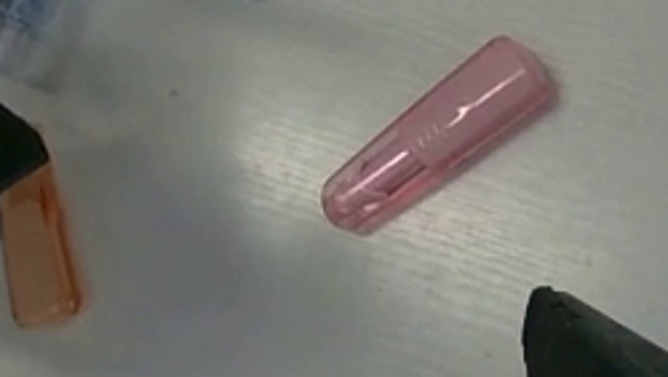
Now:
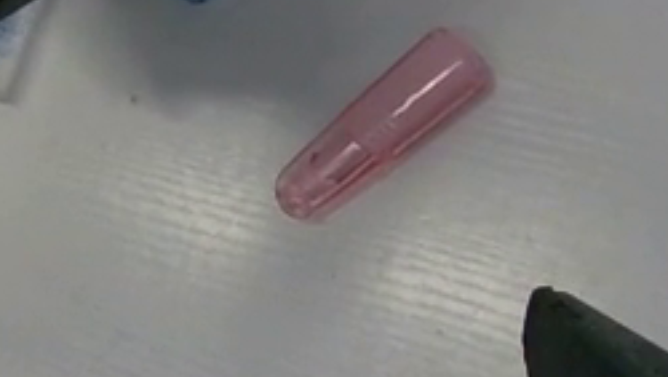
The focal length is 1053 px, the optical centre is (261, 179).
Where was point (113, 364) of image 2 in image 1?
[147, 369]
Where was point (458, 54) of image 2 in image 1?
[520, 64]
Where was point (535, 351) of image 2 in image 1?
on the gripper
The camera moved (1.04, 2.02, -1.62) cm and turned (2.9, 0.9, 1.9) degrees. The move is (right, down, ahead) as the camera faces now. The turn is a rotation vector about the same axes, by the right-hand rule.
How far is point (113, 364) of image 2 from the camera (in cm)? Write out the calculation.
Same point in image 1: (147, 369)
Lens distortion: small
Without the rotation = (147, 369) rotated by (-2.9, -0.9, -1.9) degrees = (136, 429)
Shift in y = 429 − 364 = 65 px
Pixels from centre = 429 − 179 = 250 px
Depth = (focal length × move down − pixels from centre × move ahead) ÷ shift = (1053 × 2.02 − 250 × (-1.62)) ÷ 65 = (2127.06 − (-405)) ÷ 65 = 2532.06 ÷ 65 = 39.0 cm
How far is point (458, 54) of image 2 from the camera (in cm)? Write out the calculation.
Same point in image 1: (520, 64)
Lens distortion: small
Without the rotation = (520, 64) rotated by (-2.9, -0.9, -1.9) degrees = (498, 110)
Shift in y = 110 − 54 = 56 px
Pixels from centre = 110 − 179 = -69 px
Depth = (focal length × move down − pixels from centre × move ahead) ÷ shift = (1053 × 2.02 − (-69) × (-1.62)) ÷ 56 = (2127.06 − 111.78) ÷ 56 = 2015.28 ÷ 56 = 36.0 cm
